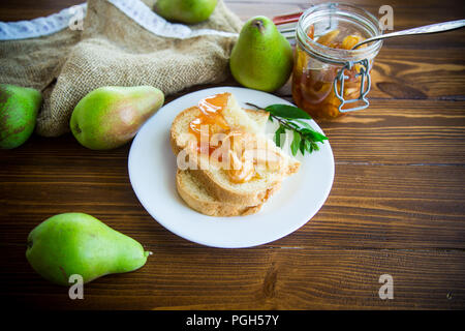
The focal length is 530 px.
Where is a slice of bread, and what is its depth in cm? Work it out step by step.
Location: (220, 175)
Opposite edges: (175, 119), (278, 188)
Size in pixels = √((278 − 175)² + (188 − 119)²) = 124 px
True size ≈ 11.4 cm
Depth = focal length × true size ÷ size in pixels = 530 × 11.4 ÷ 124 = 48.7 cm
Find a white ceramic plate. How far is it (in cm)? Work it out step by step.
Location: (223, 230)
Opposite edges: (128, 161), (322, 203)
Size in pixels = √((322 − 128)² + (203 − 161)²) = 198 px
True size ≈ 18.0 cm
Depth = focal length × true size ÷ size in pixels = 530 × 18.0 ÷ 198 = 48.2 cm
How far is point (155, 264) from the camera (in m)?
0.461
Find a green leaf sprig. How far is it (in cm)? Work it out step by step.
Location: (296, 126)
Opposite edges: (247, 102), (318, 149)
Size in pixels = √((318 − 247)² + (149 − 102)²) = 85 px
True size ≈ 8.5 cm
Depth = focal length × true size ÷ size in pixels = 530 × 8.5 ÷ 85 = 53.0 cm
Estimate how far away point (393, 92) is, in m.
0.595
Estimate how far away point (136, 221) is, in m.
0.484
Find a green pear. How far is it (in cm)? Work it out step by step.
Location: (81, 249)
Opposite edges: (28, 245), (150, 253)
Size in pixels = √((150 − 28)² + (253 − 245)²) = 122 px
True size ≈ 9.7 cm
Depth = focal length × true size ÷ size in pixels = 530 × 9.7 ÷ 122 = 42.1 cm
